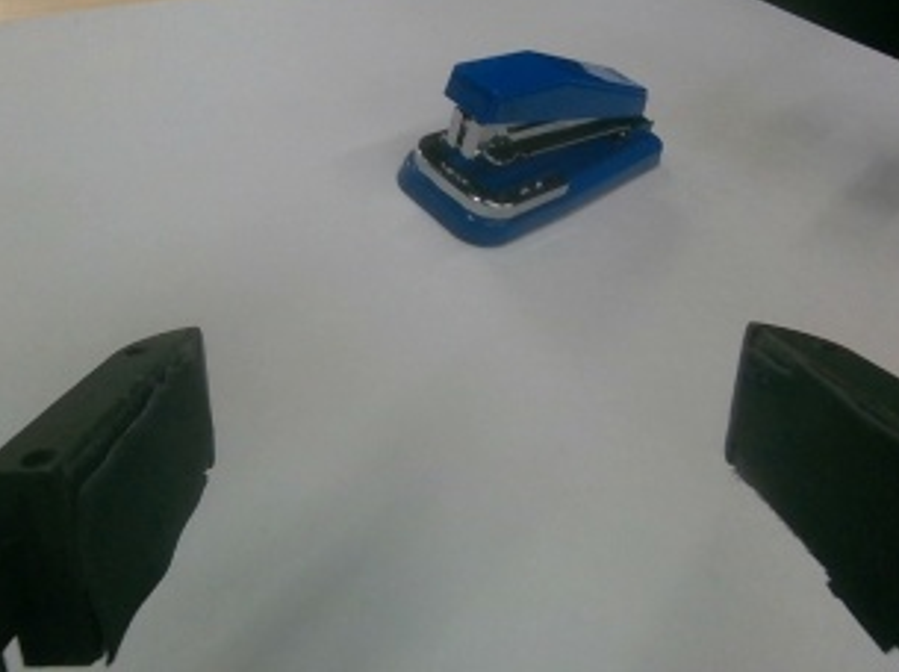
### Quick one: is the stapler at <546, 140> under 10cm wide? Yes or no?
yes

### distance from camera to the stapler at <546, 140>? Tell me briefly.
Somewhere near 26.0cm.

